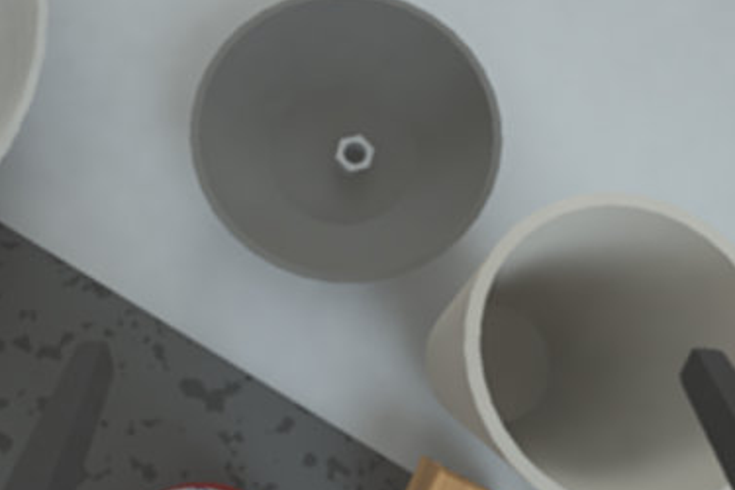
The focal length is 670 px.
the cup lateral offset relative to the gripper	3 inches right
the bowl located at (330, 97) offset from the gripper tips along pointing direction	6 inches
distance from fingertips to the nut	6 inches
the point at (581, 396) left/right from fingers	3 inches right
fingertips → the point at (245, 38)	6 inches
